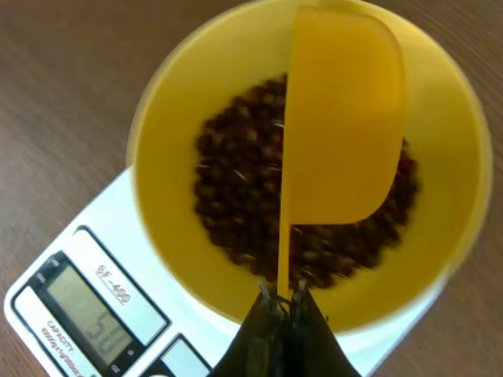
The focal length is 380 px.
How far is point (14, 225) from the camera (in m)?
0.213
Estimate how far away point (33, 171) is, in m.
0.221
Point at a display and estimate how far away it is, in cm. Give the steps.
Location: (98, 325)
Opposite edges: (57, 277), (118, 353)
Span in pixels = √((118 − 57)² + (353 − 277)²) = 97 px
Real span ≈ 4.9 cm
Distance from the camera = focal length × real span / span in pixels = 380 × 4.9 / 97 = 19.2 cm
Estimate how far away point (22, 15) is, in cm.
24.9
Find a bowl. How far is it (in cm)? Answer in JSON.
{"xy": [232, 55], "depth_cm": 15.4}
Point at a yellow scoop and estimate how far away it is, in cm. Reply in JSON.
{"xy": [335, 56], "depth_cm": 11.1}
